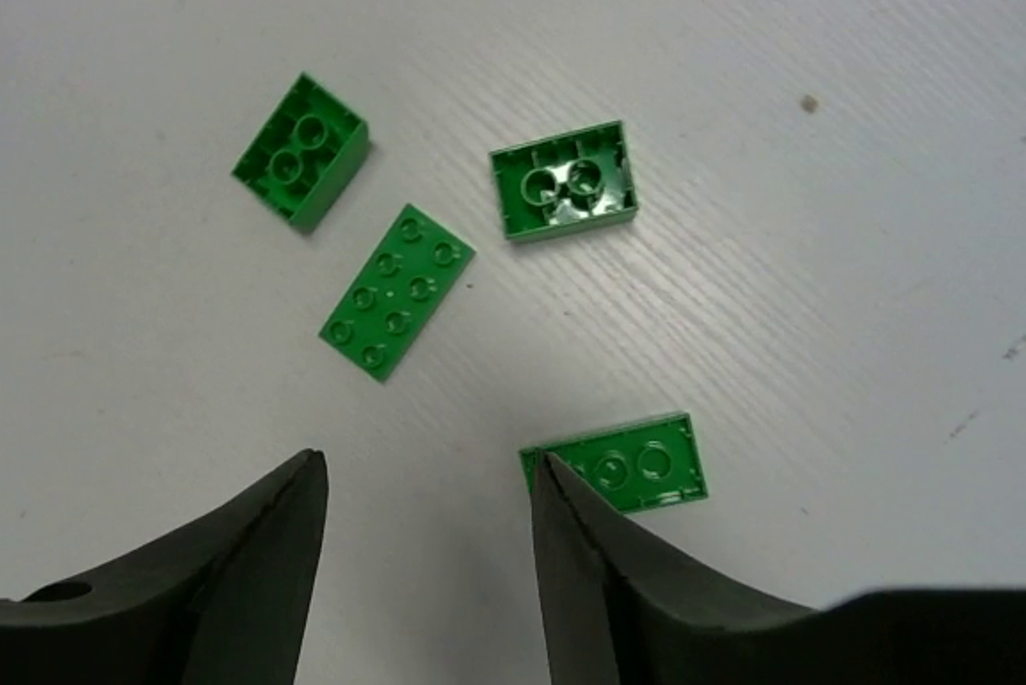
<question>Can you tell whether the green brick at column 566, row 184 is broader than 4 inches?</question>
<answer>no</answer>
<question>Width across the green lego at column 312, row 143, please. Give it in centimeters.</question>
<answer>4 centimeters</answer>
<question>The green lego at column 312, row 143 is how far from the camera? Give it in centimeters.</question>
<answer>27 centimeters</answer>
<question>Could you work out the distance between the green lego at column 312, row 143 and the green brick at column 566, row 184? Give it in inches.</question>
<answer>4 inches</answer>
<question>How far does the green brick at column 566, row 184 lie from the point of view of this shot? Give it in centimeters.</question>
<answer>25 centimeters</answer>
